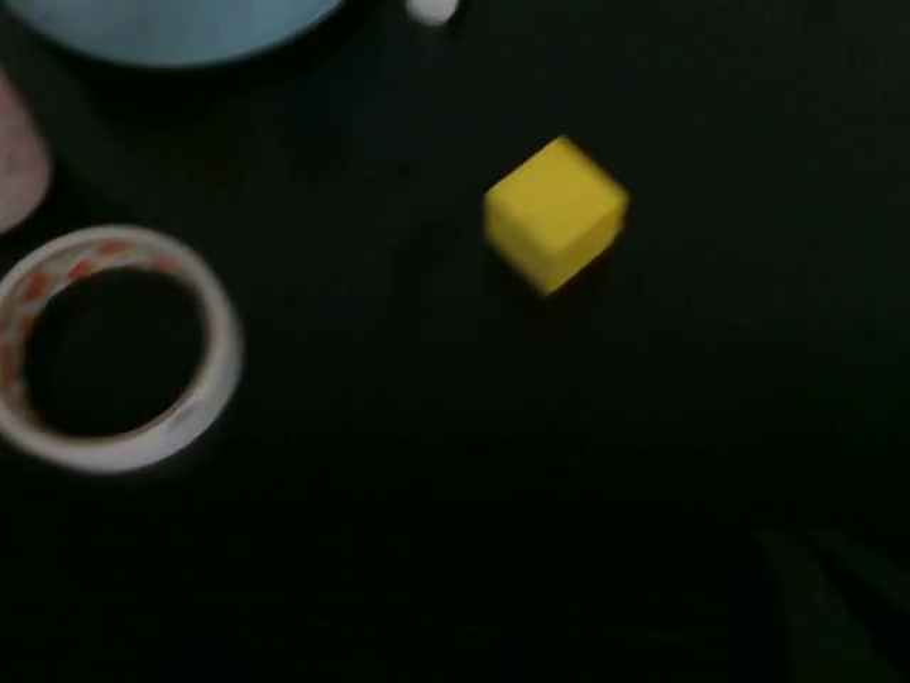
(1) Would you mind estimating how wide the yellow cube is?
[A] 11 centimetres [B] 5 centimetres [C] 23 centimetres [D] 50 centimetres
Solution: B
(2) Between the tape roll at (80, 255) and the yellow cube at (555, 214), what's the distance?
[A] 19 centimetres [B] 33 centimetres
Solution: A
